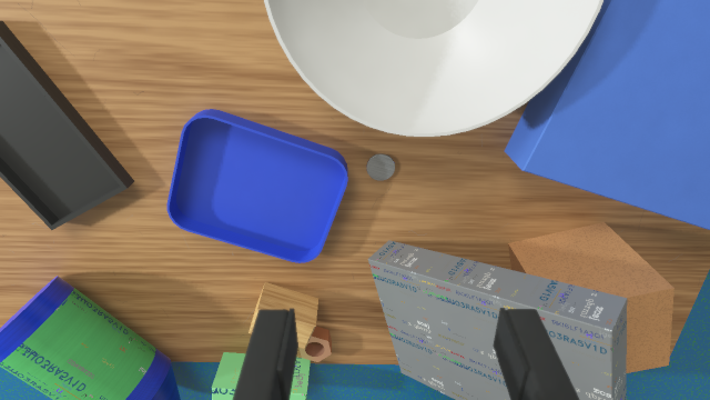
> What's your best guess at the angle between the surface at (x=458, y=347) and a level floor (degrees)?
43 degrees
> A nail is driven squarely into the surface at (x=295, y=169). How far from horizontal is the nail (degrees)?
90 degrees
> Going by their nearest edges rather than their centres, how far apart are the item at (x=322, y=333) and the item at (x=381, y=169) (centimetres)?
14 centimeters
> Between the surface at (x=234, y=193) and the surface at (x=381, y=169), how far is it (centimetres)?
11 centimeters
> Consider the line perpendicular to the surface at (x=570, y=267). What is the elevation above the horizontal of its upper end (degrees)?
0 degrees
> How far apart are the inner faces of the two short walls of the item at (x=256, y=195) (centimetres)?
11 centimeters
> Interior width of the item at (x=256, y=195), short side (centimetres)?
9 centimeters
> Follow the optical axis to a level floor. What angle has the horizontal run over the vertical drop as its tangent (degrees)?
26 degrees
